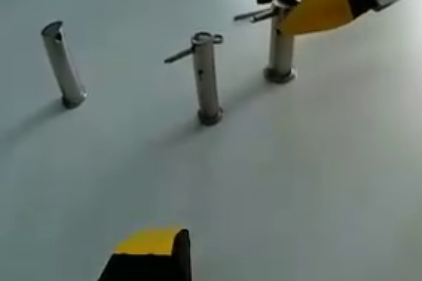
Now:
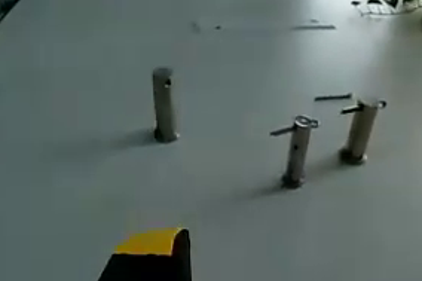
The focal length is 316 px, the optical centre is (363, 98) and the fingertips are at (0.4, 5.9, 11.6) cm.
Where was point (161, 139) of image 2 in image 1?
[69, 104]
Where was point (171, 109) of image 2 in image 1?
[70, 66]
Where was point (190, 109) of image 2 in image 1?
[97, 64]
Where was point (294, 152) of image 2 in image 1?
[201, 78]
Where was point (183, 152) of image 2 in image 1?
[92, 112]
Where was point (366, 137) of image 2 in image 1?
[290, 48]
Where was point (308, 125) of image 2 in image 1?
[208, 41]
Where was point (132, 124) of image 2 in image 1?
[42, 97]
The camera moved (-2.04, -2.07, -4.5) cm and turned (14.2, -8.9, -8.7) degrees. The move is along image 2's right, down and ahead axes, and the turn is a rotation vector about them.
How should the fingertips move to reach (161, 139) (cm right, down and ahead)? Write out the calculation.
Match in image 1: (69, 104)
Lens distortion: too large to triangulate
Depth by eye ≈ 24.4 cm
Right of the camera ≈ -18.5 cm
Down from the camera ≈ 3.7 cm
From the fingertips = (right, down, depth) − fingertips = (-18.5, 3.7, 24.4) − (0.4, 5.9, 11.6) = (-18.9, -2.2, 12.8) cm
Would the fingertips close on that exact spot? no
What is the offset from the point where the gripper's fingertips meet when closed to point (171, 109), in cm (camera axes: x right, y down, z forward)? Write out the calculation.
Match in image 1: (70, 66)
Lens distortion: too large to triangulate
Depth by eye ≈ 23.7 cm
Right of the camera ≈ -16.6 cm
Down from the camera ≈ 1.0 cm
From the fingertips = (right, down, depth) − fingertips = (-16.6, 1.0, 23.7) − (0.4, 5.9, 11.6) = (-17.0, -4.9, 12.1) cm
Would the fingertips close on that exact spot? no
